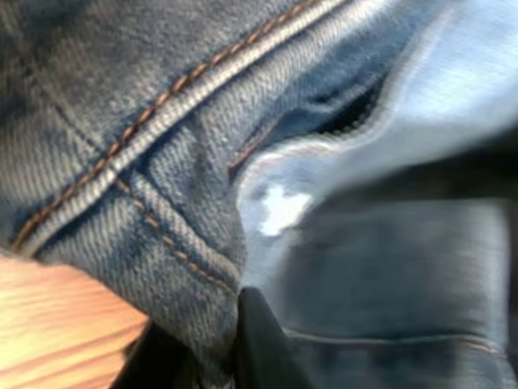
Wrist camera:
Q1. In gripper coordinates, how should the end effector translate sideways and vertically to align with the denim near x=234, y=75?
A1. right by 0.4 centimetres, up by 4.1 centimetres

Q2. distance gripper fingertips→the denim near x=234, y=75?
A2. roughly 4.3 centimetres

